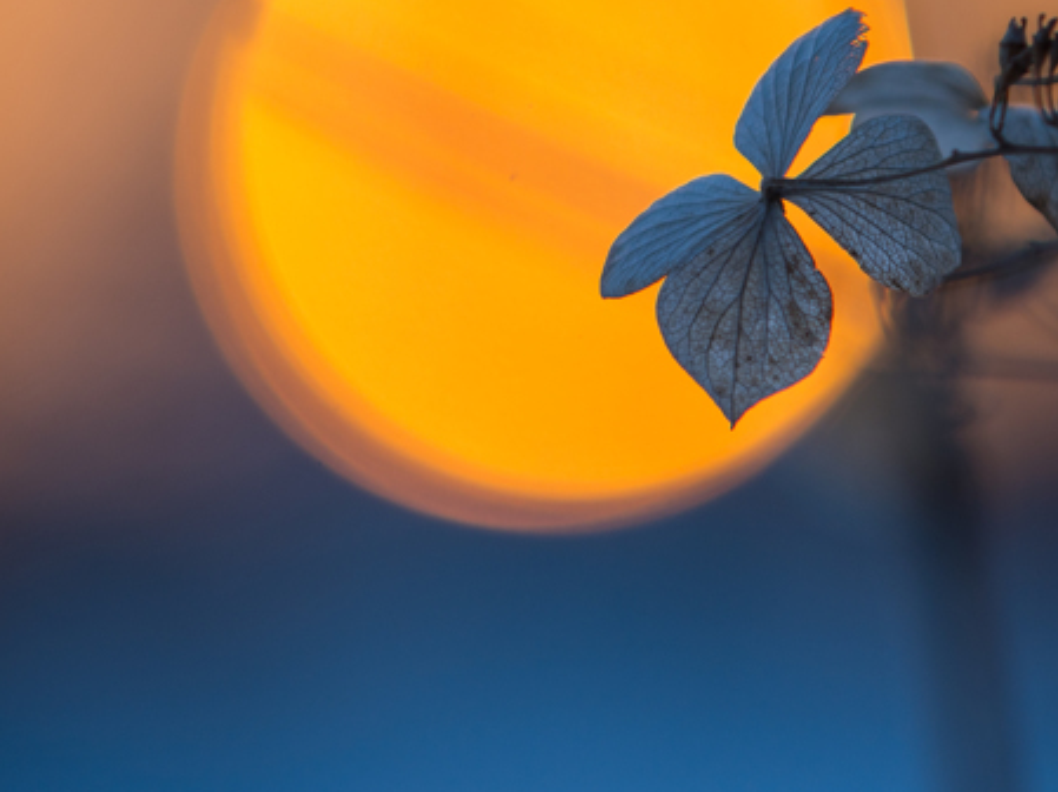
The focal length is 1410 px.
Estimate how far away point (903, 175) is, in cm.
9.6
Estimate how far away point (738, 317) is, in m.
0.098
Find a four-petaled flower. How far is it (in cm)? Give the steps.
Pixel: (757, 248)
Edges: (675, 359), (884, 114)
Size in the image = √((884 − 675)² + (359 − 114)²) = 322 px
Physical size ≈ 2.2 cm
Distance = focal length × physical size / size in the image = 1410 × 2.2 / 322 = 9.6 cm
